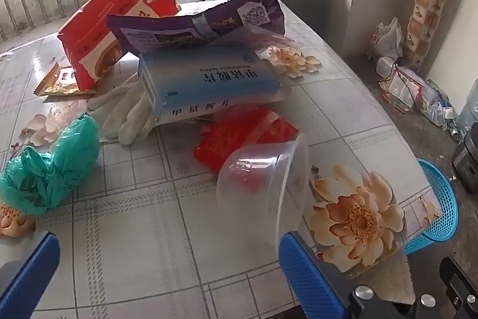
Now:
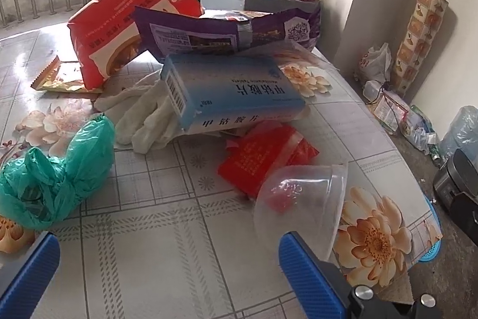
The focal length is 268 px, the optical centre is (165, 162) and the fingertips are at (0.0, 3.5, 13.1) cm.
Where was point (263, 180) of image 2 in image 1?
[225, 160]
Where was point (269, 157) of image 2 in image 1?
[238, 139]
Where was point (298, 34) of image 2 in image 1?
[256, 18]
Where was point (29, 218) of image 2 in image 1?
[28, 205]
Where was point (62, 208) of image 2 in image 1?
[53, 196]
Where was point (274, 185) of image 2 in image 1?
[231, 165]
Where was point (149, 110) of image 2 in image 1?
[132, 105]
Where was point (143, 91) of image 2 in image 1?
[128, 88]
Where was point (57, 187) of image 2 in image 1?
[48, 178]
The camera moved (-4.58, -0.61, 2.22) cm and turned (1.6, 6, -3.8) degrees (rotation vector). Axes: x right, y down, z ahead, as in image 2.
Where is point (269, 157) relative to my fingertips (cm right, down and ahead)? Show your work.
Match in image 1: (238, 139)
Lens distortion: small
Corrected for the turn = (238, 139) rotated by (-1.6, -6, 3.8) degrees = (210, 151)
Parallax in x = 210 - 269 = -59 px
Pixels from centre = 210 - 165 = 45 px
Depth = (focal length * move right - pixels from centre * move ahead) / parallax = (268 * (-4.58) - 45 * 2.22) / (-59) = (-1227.44 - 99.9) / (-59) = -1327.34 / (-59) = 22.5 cm
Right of the camera: about 9.3 cm
Down from the camera: about -0.4 cm
Offset = (right, down, depth) - fingertips = (9.3, -0.4, 22.5) - (0.0, 3.5, 13.1) = (9.3, -3.9, 9.4) cm
Between the fingers? no
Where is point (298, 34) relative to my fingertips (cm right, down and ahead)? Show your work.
Match in image 1: (256, 18)
Lens distortion: too large to triangulate
Estimated depth: about 18.3 cm
Right of the camera: about 11.0 cm
Down from the camera: about -10.5 cm
Offset = (right, down, depth) - fingertips = (11.0, -10.5, 18.3) - (0.0, 3.5, 13.1) = (11.0, -14.0, 5.2) cm
Between the fingers? no
